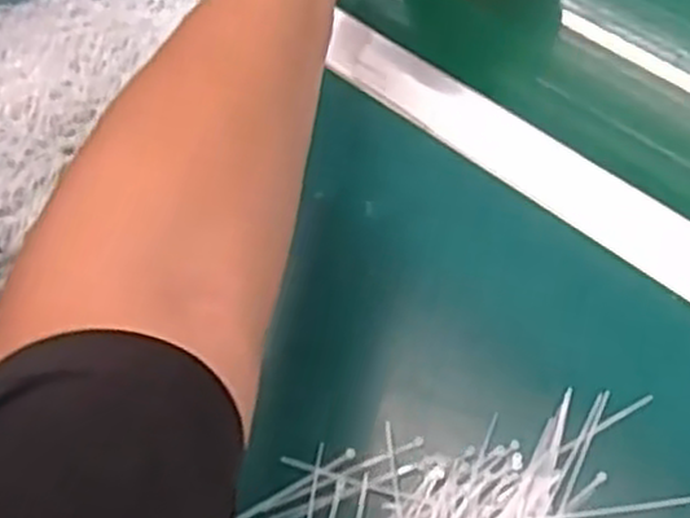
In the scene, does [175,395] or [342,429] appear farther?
[342,429]

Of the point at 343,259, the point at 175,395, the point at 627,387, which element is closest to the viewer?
the point at 175,395

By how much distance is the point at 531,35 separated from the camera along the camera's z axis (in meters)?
0.58

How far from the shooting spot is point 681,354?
17.12 inches

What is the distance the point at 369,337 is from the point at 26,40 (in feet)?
1.06

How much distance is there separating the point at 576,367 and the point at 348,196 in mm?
173

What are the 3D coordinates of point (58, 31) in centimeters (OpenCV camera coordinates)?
(-18.0, -15.2, 62.6)

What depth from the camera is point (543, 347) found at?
1.504 feet

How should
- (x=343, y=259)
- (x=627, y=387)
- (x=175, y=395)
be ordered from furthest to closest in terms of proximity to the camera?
(x=343, y=259) → (x=627, y=387) → (x=175, y=395)

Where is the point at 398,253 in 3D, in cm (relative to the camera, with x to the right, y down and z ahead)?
(3.3, -0.4, 51.6)

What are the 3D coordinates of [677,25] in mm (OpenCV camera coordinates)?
(223, -156, 554)

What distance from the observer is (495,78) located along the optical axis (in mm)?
569

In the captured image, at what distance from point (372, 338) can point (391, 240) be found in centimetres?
6.2

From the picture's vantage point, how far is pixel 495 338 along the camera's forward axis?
47.1 centimetres

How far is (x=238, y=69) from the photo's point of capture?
1.324ft

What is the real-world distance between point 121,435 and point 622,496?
0.794 ft

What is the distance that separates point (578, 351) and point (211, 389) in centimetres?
21.2

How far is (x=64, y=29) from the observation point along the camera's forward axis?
628 mm

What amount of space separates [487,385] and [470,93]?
7.98 inches

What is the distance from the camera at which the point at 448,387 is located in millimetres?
462

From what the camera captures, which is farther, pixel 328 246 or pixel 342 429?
pixel 328 246

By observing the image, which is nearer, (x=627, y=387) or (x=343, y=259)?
(x=627, y=387)

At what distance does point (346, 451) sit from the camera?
45.4 cm
